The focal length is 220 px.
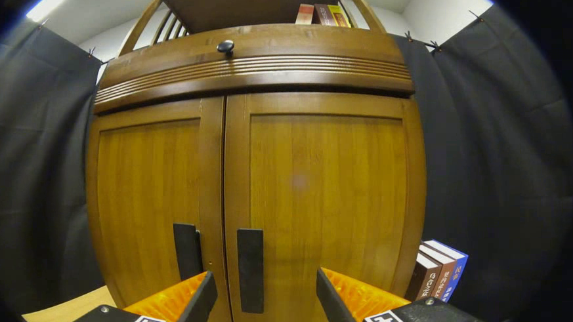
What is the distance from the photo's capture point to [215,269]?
0.247m

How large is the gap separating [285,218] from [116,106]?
0.348m

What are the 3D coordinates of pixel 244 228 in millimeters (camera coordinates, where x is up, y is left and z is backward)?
(-96, 51, -245)

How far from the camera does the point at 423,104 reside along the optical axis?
2.565 feet

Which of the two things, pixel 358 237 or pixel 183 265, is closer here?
pixel 183 265

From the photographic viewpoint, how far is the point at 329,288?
0.351 ft

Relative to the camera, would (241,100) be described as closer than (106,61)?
Yes

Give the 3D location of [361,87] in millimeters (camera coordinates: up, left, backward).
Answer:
(118, -108, -268)

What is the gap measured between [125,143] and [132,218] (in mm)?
138

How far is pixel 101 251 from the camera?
0.239m

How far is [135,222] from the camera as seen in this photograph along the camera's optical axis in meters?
0.249

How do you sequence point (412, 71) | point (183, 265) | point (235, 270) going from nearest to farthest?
point (183, 265)
point (235, 270)
point (412, 71)

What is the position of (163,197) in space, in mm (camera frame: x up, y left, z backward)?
(-58, 173, -255)

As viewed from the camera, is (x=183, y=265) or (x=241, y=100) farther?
(x=241, y=100)

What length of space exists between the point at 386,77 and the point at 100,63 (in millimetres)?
1442

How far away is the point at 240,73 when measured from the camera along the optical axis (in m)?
0.269

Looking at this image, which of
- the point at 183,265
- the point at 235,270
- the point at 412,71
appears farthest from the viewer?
the point at 412,71

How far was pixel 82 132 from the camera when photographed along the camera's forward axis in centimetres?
61.0

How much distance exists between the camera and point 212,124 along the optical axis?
268mm

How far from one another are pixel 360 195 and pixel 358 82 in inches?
6.95

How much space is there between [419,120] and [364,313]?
0.292 m

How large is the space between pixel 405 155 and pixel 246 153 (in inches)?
8.65

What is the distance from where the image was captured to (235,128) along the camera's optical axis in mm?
268
